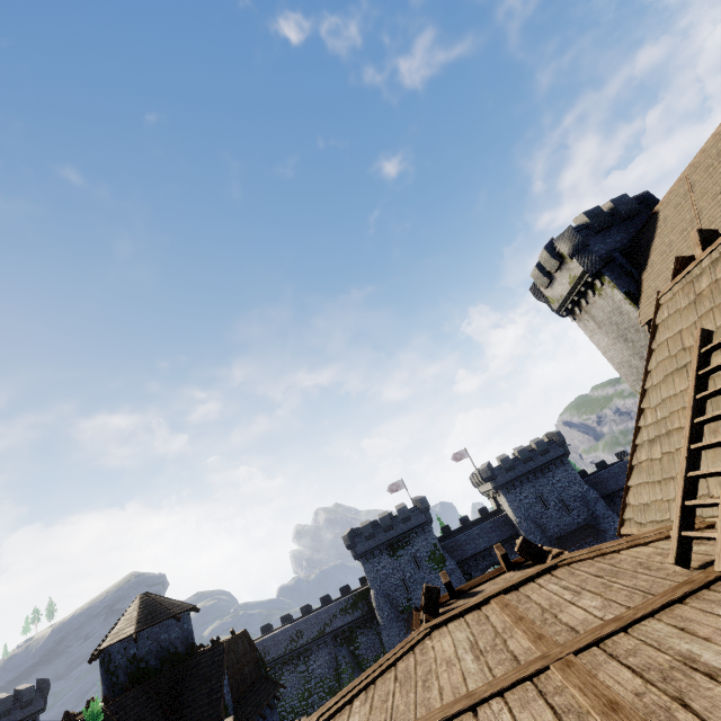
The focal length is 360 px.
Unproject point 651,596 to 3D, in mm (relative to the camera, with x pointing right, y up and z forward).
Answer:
(2980, -2415, 3689)

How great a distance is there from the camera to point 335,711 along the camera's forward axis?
453cm

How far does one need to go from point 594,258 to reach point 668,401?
23.2m

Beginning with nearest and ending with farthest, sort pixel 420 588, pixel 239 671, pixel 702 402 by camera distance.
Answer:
pixel 702 402
pixel 239 671
pixel 420 588

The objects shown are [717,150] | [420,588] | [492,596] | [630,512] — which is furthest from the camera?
[420,588]

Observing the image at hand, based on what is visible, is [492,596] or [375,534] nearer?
[492,596]

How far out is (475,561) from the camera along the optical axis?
4622 centimetres

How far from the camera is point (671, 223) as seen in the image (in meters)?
20.8

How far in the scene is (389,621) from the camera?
41.8m

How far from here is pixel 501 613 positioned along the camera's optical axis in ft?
16.8

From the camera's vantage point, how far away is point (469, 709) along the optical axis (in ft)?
10.7

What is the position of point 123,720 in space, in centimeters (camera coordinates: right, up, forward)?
(-1240, -1881, 1884)

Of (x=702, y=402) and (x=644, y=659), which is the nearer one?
(x=644, y=659)

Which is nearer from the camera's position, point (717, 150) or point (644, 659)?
point (644, 659)

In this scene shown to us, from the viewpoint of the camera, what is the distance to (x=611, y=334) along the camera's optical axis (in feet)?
86.8

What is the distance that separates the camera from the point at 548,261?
27.8 metres

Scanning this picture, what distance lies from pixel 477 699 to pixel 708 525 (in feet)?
12.5

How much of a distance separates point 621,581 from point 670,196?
2569 cm

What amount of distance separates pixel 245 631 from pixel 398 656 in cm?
2655

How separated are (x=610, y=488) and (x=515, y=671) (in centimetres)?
5377

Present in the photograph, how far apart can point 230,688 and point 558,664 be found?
87.6 ft

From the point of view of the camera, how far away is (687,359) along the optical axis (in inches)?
212

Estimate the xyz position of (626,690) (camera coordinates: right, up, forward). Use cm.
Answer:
(192, -237, 259)
